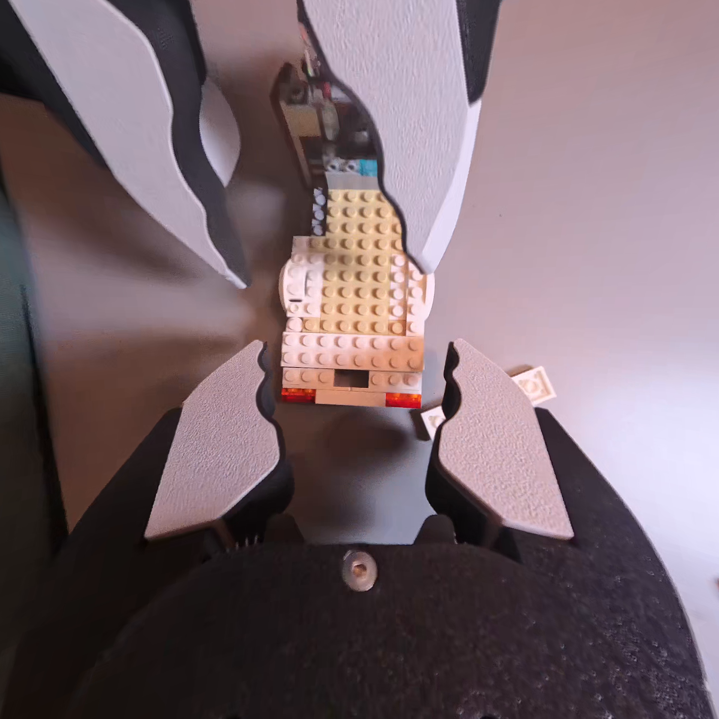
| lens-to-loose white plate at (533,385) distance | 6.0 inches |
| measured depth of the vehicle at (350,311) | 5.5 inches |
| nearest pick (the spot at (540,388), the spot at (5,108)) | the spot at (540,388) |
| camera-to-spot at (139,506) distance | 2.5 inches |
| depth reading for the spot at (715,561) | 5.5 inches |
